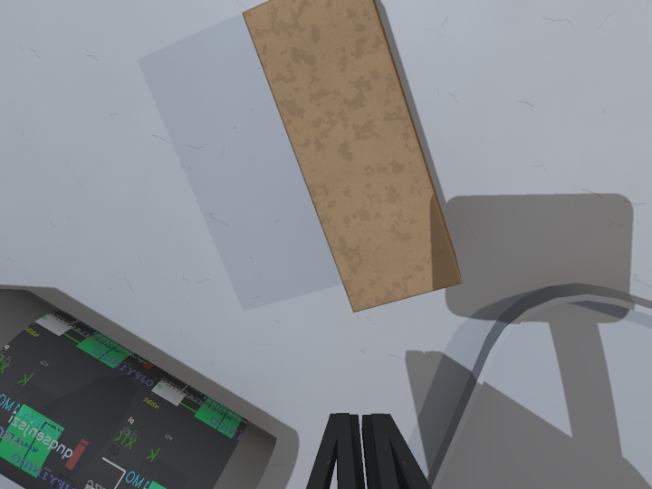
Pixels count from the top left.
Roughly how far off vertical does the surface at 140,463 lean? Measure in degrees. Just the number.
50

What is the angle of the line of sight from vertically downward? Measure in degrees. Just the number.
19

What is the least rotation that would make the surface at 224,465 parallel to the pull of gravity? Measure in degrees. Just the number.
25

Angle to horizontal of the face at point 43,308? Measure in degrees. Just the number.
74

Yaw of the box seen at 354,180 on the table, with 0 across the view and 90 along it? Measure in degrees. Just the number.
70

